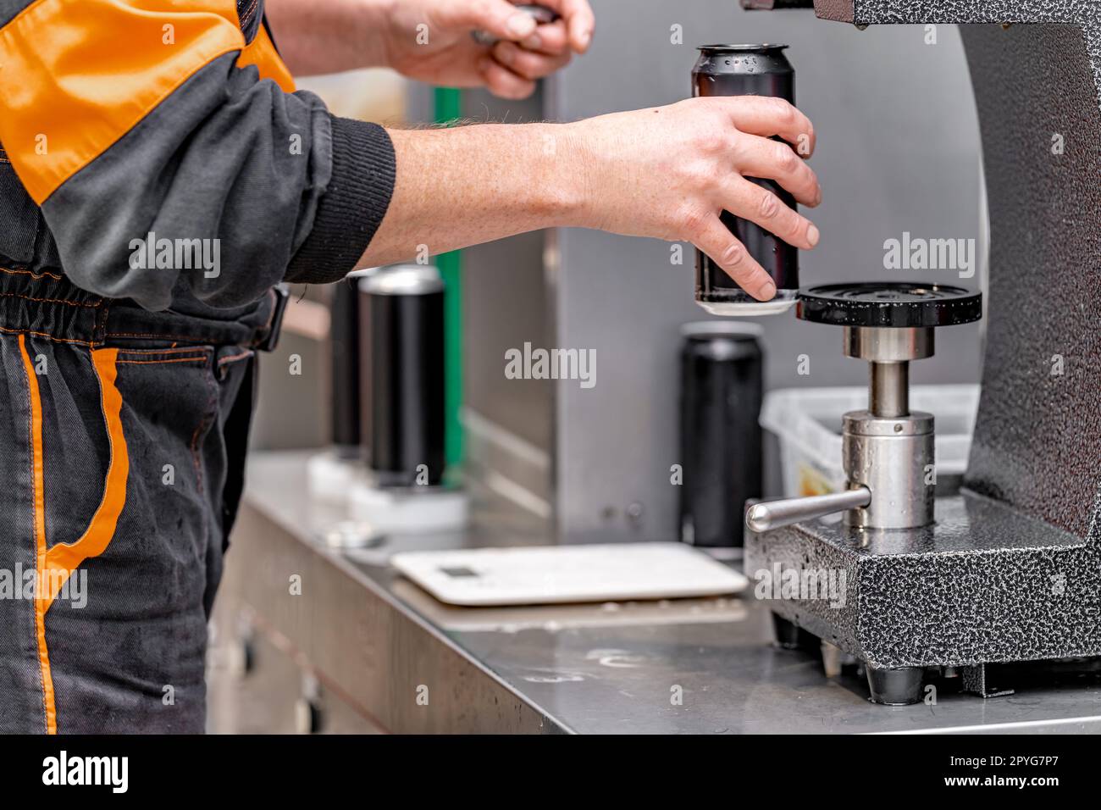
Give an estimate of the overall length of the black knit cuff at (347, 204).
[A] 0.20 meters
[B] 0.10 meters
[B] 0.10 meters
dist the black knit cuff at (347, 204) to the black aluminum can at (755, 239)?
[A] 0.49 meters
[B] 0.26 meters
[B] 0.26 meters
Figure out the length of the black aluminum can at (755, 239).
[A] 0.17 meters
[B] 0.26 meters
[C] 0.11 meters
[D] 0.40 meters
[A] 0.17 meters
